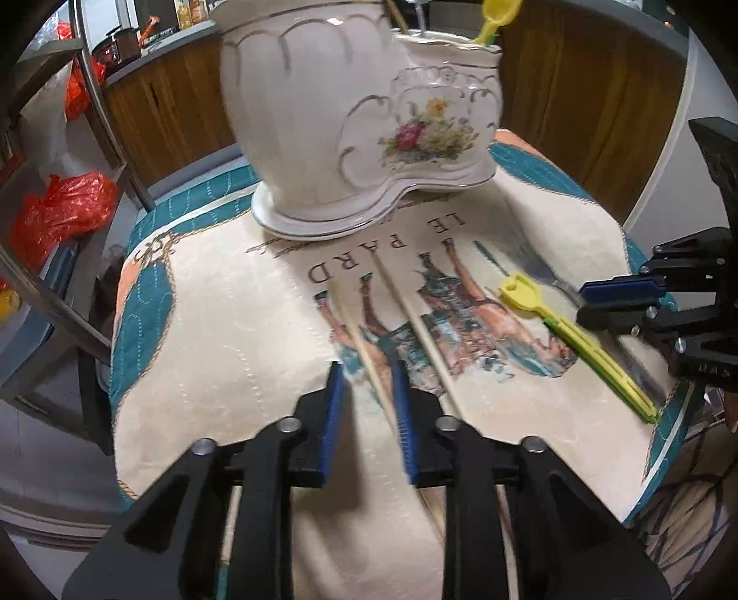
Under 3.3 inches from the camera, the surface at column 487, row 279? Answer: No.
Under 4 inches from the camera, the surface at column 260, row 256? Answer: No.
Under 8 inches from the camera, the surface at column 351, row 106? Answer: Yes.
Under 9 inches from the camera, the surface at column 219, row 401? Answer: Yes.
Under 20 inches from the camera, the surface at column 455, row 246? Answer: Yes.
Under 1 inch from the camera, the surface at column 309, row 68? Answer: No.
